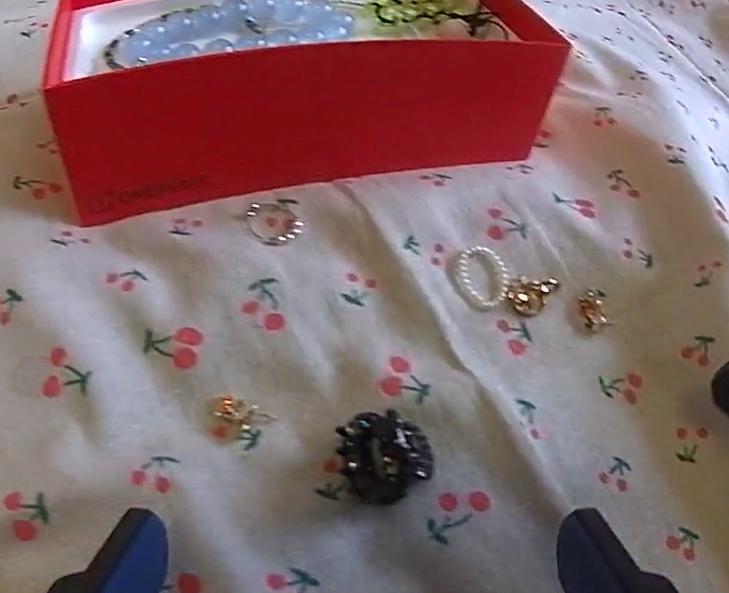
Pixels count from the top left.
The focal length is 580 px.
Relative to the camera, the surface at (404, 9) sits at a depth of 22.1 cm.
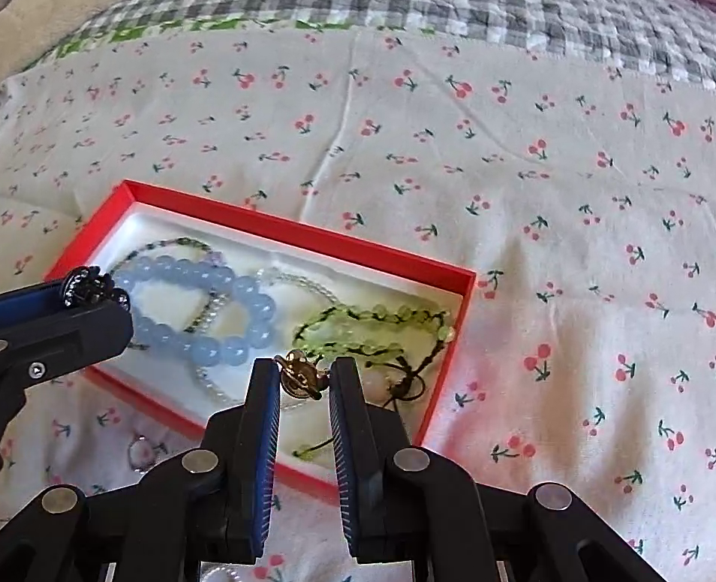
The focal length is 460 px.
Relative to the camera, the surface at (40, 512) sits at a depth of 5.7 cm.
